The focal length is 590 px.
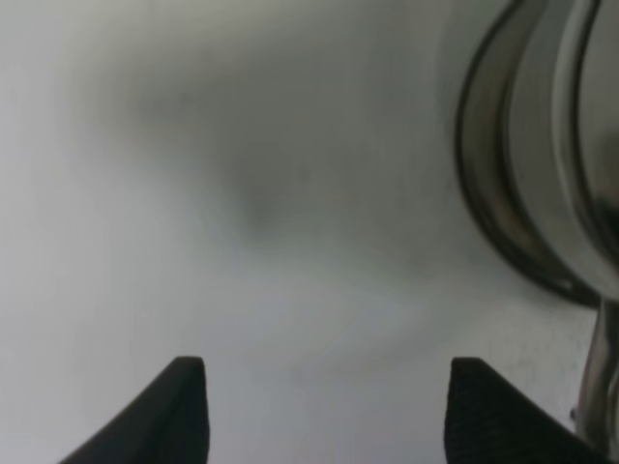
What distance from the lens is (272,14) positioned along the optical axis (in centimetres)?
17.4

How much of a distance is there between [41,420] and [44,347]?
0.027 metres

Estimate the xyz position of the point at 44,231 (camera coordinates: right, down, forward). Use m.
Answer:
(-0.089, 0.001, 0.201)

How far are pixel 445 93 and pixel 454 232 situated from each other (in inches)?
1.52

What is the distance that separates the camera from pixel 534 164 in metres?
0.155

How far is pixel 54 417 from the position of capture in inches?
8.14

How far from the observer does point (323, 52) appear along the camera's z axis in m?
0.170

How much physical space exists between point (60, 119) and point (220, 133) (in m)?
0.056

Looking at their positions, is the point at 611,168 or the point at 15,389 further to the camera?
the point at 15,389

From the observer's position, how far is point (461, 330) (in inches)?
6.60

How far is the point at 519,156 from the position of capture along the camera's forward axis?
0.156 meters

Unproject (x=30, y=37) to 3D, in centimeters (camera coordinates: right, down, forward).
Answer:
(-9.1, -6.3, 19.4)

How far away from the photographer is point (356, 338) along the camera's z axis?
0.176m

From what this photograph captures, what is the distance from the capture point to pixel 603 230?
15.1 centimetres

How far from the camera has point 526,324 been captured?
0.534 feet

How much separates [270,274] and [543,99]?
91 millimetres

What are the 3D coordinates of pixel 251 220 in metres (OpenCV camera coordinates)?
(-0.017, -0.003, 0.180)

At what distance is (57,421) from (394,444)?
0.117m

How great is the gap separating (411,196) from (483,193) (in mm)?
19
